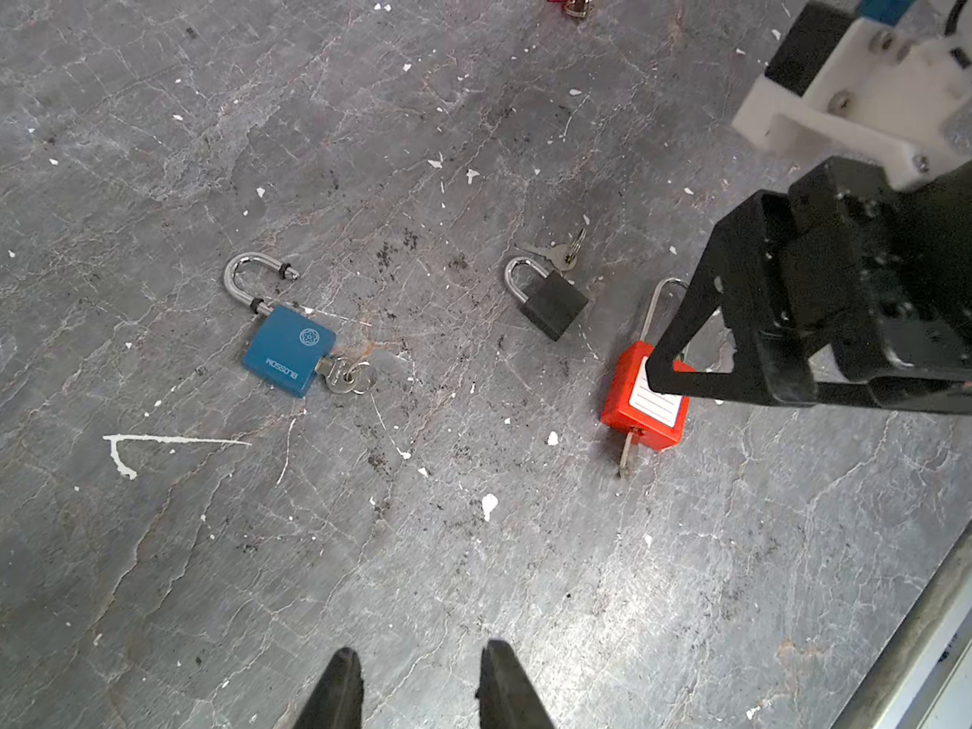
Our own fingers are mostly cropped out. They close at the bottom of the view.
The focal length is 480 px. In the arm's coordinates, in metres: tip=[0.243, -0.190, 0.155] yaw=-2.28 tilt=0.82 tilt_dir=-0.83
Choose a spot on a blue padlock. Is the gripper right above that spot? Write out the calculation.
Blue padlock: at (290, 348)
Spot straight below the gripper: (379, 627)
Gap right in the image ≈ -0.050 m
Gap up in the image ≈ 0.126 m
Image right, in the arm's axes = (cos(yaw), sin(yaw)) = (cos(-2.28), sin(-2.28)) = (-0.651, -0.759)
Image up, in the arm's axes = (-sin(yaw), cos(yaw)) = (0.759, -0.651)
Move = gap right · image right + gap up · image up = -0.050 · (-0.651, -0.759) + 0.126 · (0.759, -0.651) = (0.128, -0.044) m
Target = tip + move = (0.243, -0.190) + (0.128, -0.044) = (0.371, -0.234) m
Length of the move = √(0.128² + (-0.044)²) = 0.135 m
Lined up (within 0.02 m)? 0.135 ≥ 0.02, so no
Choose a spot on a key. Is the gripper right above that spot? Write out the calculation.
Key: at (350, 378)
Spot straight below the gripper: (379, 627)
Gap right in the image ≈ -0.019 m
Gap up in the image ≈ 0.116 m
Image right, in the arm's axes = (cos(yaw), sin(yaw)) = (cos(-2.28), sin(-2.28)) = (-0.651, -0.759)
Image up, in the arm's axes = (-sin(yaw), cos(yaw)) = (0.759, -0.651)
Move = gap right · image right + gap up · image up = -0.019 · (-0.651, -0.759) + 0.116 · (0.759, -0.651) = (0.100, -0.061) m
Target = tip + move = (0.243, -0.190) + (0.100, -0.061) = (0.343, -0.251) m
Length of the move = √(0.100² + (-0.061)²) = 0.117 m
Lined up (within 0.02 m)? 0.117 ≥ 0.02, so no
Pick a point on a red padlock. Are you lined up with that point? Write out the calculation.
Red padlock: at (642, 407)
Spot straight below the gripper: (379, 627)
Gap right in the image ≈ 0.138 m
Gap up in the image ≈ 0.103 m
Image right, in the arm's axes = (cos(yaw), sin(yaw)) = (cos(-2.28), sin(-2.28)) = (-0.651, -0.759)
Image up, in the arm's axes = (-sin(yaw), cos(yaw)) = (0.759, -0.651)
Move = gap right · image right + gap up · image up = 0.138 · (-0.651, -0.759) + 0.103 · (0.759, -0.651) = (-0.012, -0.172) m
Target = tip + move = (0.243, -0.190) + (-0.012, -0.172) = (0.231, -0.362) m
Length of the move = √((-0.012)² + (-0.172)²) = 0.172 m
Lined up (within 0.02 m)? 0.172 ≥ 0.02, so no
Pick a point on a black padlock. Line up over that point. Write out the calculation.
Black padlock: at (553, 303)
Spot straight below the gripper: (379, 627)
Gap right in the image ≈ 0.098 m
Gap up in the image ≈ 0.164 m
Image right, in the arm's axes = (cos(yaw), sin(yaw)) = (cos(-2.28), sin(-2.28)) = (-0.651, -0.759)
Image up, in the arm's axes = (-sin(yaw), cos(yaw)) = (0.759, -0.651)
Move = gap right · image right + gap up · image up = 0.098 · (-0.651, -0.759) + 0.164 · (0.759, -0.651) = (0.061, -0.181) m
Target = tip + move = (0.243, -0.190) + (0.061, -0.181) = (0.304, -0.371) m
Length of the move = √(0.061² + (-0.181)²) = 0.191 m
Lined up already (within 0.02 m)? 0.191 ≥ 0.02, so no
